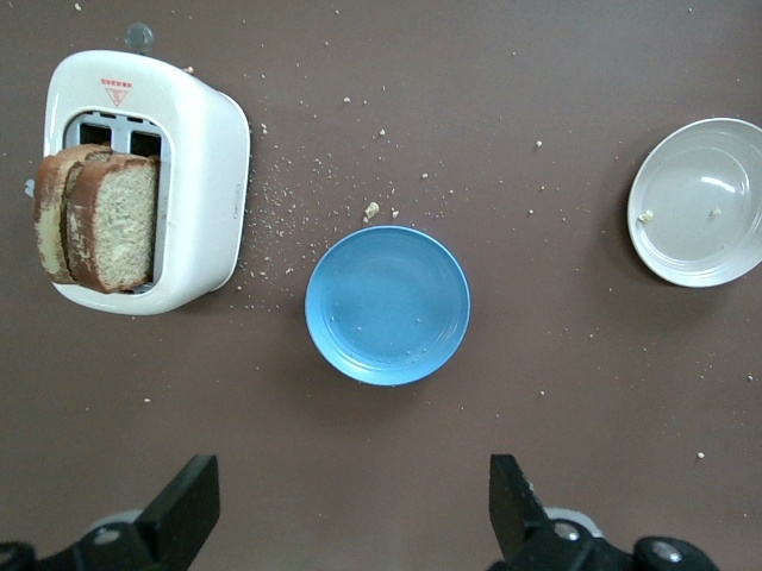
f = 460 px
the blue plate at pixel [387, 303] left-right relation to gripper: Right.
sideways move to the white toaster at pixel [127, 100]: 20.0 centimetres to the left.
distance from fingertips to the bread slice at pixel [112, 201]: 29.5 centimetres.
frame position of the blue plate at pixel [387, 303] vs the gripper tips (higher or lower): Higher.
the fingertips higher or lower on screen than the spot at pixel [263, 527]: Higher.
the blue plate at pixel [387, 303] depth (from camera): 57.4 centimetres.
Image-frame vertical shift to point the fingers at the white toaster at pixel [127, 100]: Up.
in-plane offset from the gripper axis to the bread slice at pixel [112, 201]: 19.5 centimetres to the left; 11.3 centimetres up.
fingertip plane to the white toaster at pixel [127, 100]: 22.7 centimetres.
